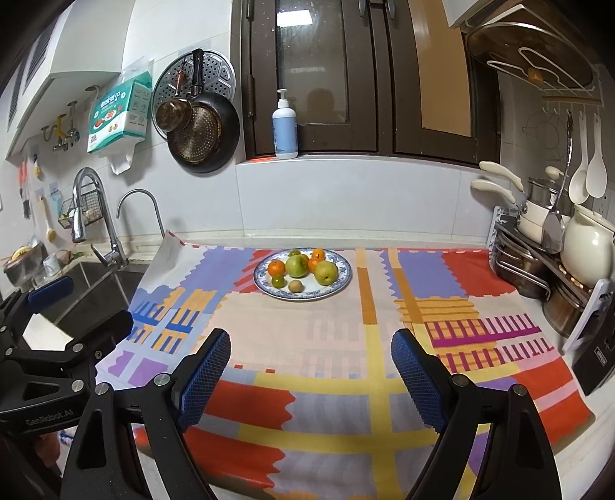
In this image, the depth of the point at <407, 140> is roughly 53.4cm.
Checking the point at <227, 87> against the point at <271, 392>, the one with less depth is the point at <271, 392>.
Seen from the camera, the point at <170, 311> lies at a depth of 43.0cm.
The point at <328, 217> lies at roughly 60.6cm from the camera.
Comparing the point at <380, 142> with the point at <116, 206>, the nearer to the camera is the point at <380, 142>.
The distance separating the point at <328, 217> and the point at <170, 311> is roughly 44.2cm.
The direct distance between the point at <271, 392> and the point at <116, 206> works out to 87.5cm.
The point at <407, 140> lies at a distance from the point at <227, 87> of about 49.2cm.
